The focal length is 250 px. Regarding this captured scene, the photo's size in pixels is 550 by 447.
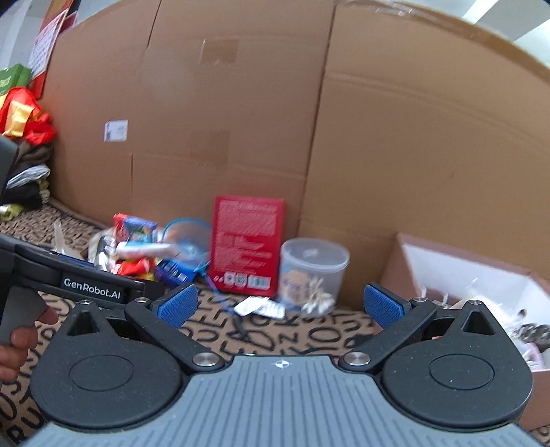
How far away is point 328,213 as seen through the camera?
1.231 feet

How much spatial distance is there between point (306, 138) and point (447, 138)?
0.206 meters

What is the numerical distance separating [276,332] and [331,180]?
0.220 m

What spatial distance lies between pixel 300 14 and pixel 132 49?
34.1 cm

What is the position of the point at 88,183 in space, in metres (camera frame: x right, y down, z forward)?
(-0.467, -0.094, 0.483)

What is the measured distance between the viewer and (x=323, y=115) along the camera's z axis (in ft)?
1.112

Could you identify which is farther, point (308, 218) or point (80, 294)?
point (308, 218)

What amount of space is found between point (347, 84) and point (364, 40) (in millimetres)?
79

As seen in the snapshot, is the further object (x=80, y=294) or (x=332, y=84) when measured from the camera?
(x=332, y=84)

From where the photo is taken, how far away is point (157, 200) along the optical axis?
43.9 cm

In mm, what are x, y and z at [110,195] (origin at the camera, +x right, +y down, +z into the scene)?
(-377, -59, 470)

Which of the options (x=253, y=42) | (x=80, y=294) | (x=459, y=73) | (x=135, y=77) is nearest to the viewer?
(x=80, y=294)

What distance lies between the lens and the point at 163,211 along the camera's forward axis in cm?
44.1

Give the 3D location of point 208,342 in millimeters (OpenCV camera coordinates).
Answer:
(-85, 137, 262)

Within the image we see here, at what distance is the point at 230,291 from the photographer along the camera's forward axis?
366 mm

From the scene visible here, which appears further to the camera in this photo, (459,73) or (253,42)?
(253,42)

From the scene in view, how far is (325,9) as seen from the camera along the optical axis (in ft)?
0.944

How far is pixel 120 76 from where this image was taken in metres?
0.388

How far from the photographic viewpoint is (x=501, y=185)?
0.283m

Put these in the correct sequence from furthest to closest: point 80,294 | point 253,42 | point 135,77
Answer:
point 135,77, point 253,42, point 80,294

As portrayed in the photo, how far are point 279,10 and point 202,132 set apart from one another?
0.788 feet

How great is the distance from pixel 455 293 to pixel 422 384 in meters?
0.398

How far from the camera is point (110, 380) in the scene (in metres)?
0.040
